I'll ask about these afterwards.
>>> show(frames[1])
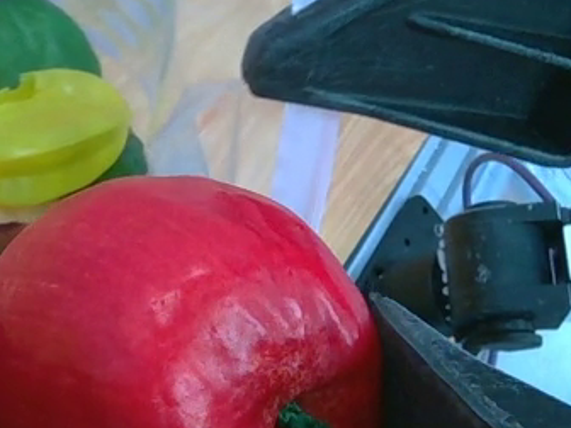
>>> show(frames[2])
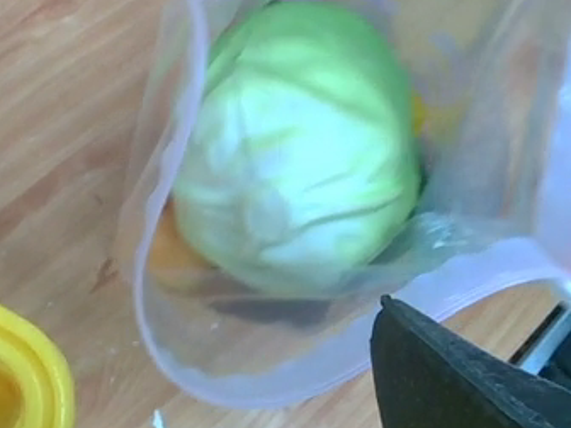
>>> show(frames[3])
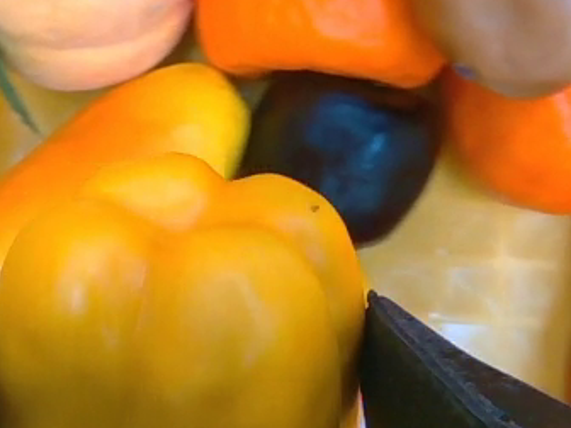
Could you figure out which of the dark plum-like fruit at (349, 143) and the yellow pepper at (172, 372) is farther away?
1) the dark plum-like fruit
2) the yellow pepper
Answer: 1)
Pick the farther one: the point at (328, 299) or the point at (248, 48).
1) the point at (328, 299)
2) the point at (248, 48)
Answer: 2)
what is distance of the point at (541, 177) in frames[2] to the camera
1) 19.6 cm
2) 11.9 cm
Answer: 1)
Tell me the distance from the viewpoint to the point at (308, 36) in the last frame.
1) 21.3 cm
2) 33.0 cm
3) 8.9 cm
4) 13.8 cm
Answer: 1)
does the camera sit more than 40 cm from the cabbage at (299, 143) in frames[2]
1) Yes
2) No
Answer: 2)
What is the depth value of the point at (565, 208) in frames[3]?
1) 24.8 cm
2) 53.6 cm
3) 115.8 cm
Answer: 1)
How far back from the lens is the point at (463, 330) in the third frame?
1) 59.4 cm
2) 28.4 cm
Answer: 2)
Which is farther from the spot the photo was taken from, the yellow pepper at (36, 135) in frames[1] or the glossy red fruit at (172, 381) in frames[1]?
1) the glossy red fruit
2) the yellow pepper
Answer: 2)
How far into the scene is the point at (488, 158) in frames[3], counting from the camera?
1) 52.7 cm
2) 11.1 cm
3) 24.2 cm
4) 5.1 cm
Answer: 3)
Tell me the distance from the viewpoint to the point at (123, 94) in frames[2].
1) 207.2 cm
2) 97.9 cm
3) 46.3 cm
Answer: 3)
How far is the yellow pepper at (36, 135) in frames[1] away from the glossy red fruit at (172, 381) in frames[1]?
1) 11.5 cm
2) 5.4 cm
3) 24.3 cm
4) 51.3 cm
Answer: 3)
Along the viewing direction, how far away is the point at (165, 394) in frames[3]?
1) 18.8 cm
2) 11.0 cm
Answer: 2)
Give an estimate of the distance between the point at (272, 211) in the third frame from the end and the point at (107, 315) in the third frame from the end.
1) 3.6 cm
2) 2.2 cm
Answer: 1)
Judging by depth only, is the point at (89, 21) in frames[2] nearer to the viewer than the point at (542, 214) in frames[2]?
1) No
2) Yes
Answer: 1)
